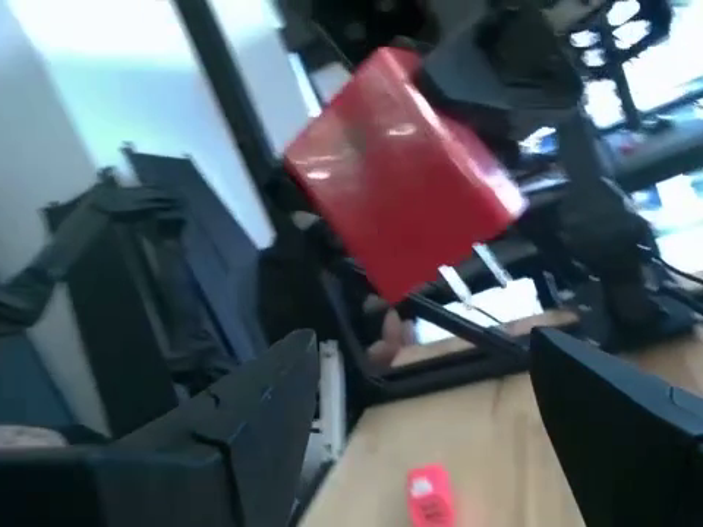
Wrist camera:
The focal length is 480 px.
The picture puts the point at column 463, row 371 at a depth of 0.610 m.
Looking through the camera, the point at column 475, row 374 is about 0.597 m away.
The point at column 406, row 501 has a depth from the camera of 0.440 m.
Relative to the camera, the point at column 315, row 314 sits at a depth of 0.650 m.
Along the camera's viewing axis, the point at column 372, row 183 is 0.127 m out.
